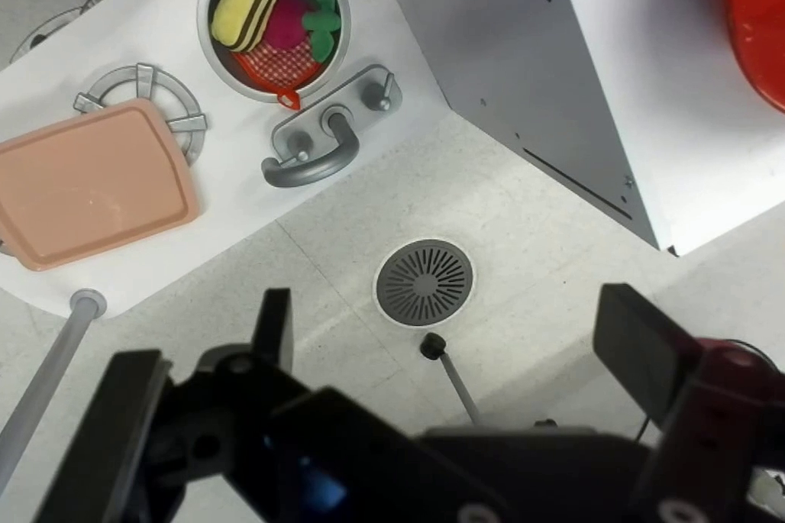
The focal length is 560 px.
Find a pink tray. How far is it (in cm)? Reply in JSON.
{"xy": [80, 183], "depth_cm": 62.0}
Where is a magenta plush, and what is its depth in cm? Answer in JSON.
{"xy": [285, 22], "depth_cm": 61.8}
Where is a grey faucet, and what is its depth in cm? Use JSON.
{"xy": [344, 137], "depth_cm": 56.2}
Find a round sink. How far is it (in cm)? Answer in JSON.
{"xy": [201, 19], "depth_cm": 58.9}
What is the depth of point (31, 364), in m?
1.268
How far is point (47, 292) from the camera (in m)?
0.689
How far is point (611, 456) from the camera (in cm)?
9.3
